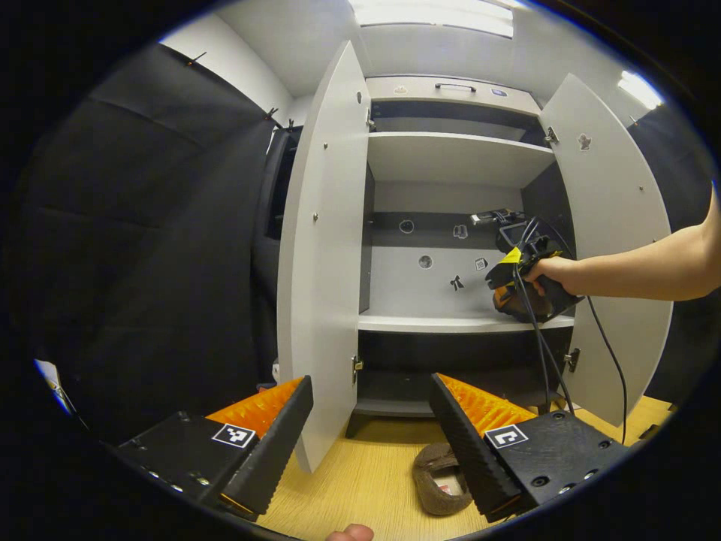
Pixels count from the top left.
### Say which is nearer to the lens: pixel (x=395, y=413) or pixel (x=342, y=421).
pixel (x=342, y=421)

### For this image, determine the depth of pixel (x=397, y=443).
0.39 meters

### From this vantage point, how far off is pixel (x=569, y=268)?
0.25 meters

### Which of pixel (x=269, y=394) and pixel (x=367, y=123) is the camera farther from?
pixel (x=367, y=123)

